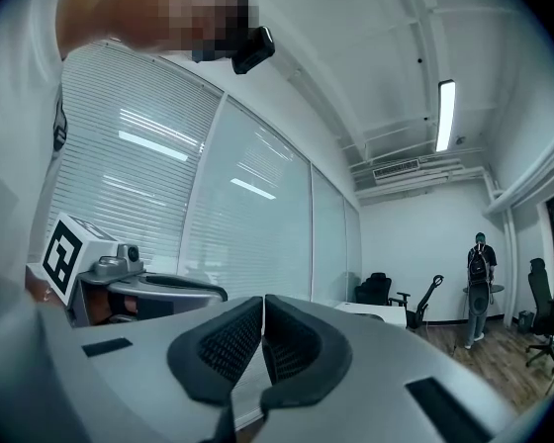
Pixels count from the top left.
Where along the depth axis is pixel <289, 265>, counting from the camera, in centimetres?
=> I'd say 124.6cm.
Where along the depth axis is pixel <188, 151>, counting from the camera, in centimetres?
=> I'd say 73.3cm.
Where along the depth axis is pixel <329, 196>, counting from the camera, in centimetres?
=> I'd say 210.0cm.
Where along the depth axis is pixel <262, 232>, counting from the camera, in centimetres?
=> I'd say 107.0cm.
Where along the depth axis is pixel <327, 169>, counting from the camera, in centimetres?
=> I'd say 219.0cm.
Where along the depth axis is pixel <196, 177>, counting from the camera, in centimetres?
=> I'd say 75.6cm.
